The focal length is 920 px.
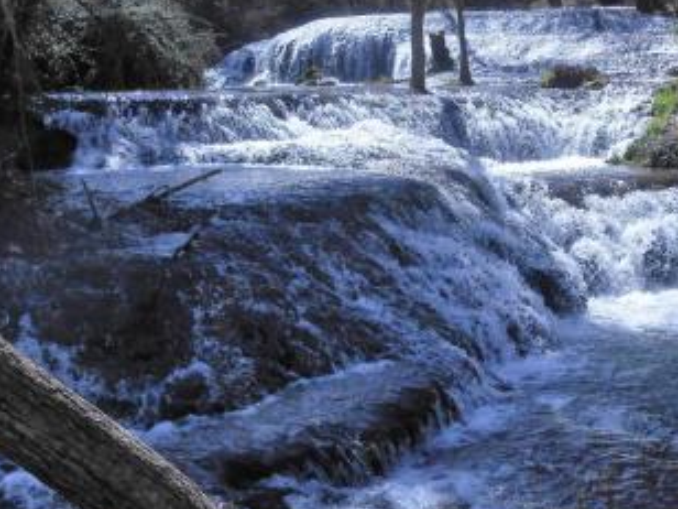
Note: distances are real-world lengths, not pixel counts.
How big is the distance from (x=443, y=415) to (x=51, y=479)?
157 inches

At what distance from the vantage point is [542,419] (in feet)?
20.0

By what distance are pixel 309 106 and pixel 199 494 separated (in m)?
10.6

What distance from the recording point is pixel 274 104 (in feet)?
41.6

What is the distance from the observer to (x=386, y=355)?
6.76 meters

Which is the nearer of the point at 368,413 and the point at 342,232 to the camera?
the point at 368,413

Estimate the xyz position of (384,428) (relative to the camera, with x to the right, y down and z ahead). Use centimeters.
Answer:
(28, 106, 569)

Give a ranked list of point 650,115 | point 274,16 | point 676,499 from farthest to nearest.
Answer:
point 274,16 > point 650,115 > point 676,499

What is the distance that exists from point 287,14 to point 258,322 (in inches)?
888

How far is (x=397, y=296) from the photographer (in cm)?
744

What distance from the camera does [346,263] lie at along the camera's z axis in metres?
7.56

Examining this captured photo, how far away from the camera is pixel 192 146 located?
37.8 ft

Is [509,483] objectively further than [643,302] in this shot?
No

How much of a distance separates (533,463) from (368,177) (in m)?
4.52

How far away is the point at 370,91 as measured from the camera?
1505 centimetres

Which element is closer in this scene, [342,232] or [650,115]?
[342,232]

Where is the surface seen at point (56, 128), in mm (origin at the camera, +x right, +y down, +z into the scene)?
(-3289, -1476, 11093)

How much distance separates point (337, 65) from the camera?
2140 centimetres

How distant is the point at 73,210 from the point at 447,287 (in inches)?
139

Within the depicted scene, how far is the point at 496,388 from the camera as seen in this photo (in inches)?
266

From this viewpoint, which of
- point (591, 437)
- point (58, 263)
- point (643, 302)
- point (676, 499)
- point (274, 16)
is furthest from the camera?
point (274, 16)

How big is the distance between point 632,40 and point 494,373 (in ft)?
48.0

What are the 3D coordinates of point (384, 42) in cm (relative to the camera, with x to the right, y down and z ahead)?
(105, -490, 2117)
